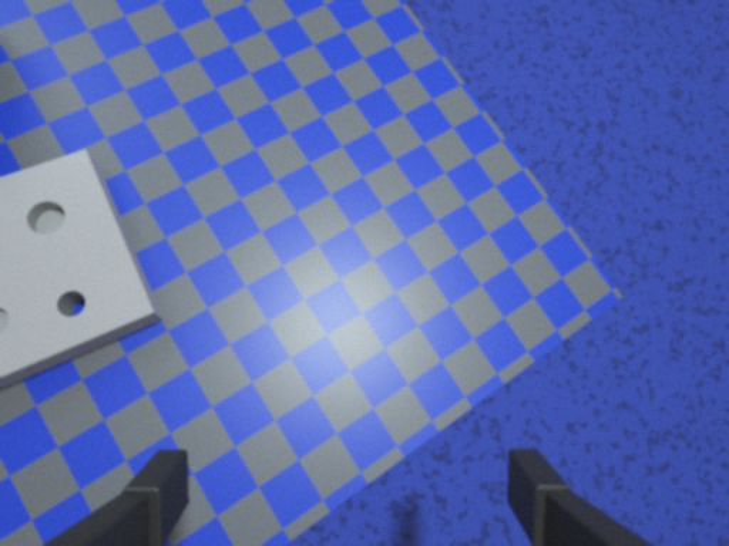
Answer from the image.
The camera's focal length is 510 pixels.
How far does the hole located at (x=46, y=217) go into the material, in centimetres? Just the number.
1
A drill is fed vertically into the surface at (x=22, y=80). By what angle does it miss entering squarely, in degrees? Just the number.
0
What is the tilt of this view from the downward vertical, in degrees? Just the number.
17
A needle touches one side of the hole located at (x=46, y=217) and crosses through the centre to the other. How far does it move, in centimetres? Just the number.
2
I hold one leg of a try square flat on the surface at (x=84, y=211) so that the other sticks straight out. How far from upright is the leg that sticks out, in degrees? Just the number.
0
